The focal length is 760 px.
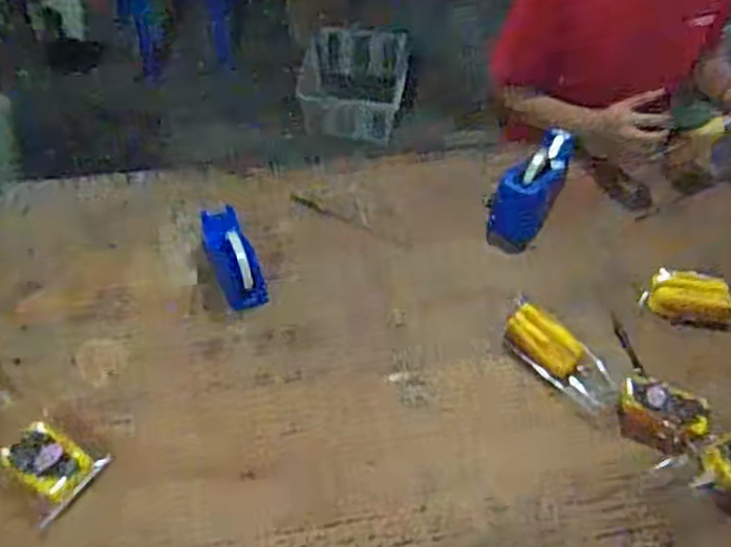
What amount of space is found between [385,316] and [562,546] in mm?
422

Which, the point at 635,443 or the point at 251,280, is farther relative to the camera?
the point at 251,280

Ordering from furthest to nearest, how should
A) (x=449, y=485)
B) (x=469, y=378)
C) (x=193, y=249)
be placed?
(x=193, y=249) → (x=469, y=378) → (x=449, y=485)

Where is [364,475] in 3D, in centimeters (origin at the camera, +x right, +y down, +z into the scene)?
(-0.1, 27.9, 102.9)

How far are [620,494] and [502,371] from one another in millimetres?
244

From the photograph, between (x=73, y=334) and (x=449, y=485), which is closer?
(x=449, y=485)

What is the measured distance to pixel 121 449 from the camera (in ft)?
3.47

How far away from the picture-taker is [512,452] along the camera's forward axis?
105.4 cm

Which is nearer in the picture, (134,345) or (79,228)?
(134,345)

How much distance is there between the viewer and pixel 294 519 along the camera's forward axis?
99.7 centimetres

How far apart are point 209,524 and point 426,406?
0.34 metres

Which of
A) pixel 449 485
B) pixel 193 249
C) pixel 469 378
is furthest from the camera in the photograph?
pixel 193 249

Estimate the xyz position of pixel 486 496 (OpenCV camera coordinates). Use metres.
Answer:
(0.163, 0.301, 1.003)

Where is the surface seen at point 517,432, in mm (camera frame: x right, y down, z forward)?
(218, 228, 1074)

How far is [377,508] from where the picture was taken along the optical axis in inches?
39.13

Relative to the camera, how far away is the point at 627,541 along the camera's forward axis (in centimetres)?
96.7

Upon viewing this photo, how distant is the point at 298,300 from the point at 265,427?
0.709 feet

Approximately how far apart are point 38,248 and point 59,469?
427 mm

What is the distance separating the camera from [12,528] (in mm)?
959

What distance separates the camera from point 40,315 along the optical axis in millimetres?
1189

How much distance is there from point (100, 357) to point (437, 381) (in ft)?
1.66

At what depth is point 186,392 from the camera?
1.13 meters

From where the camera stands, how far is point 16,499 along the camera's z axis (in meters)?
0.98
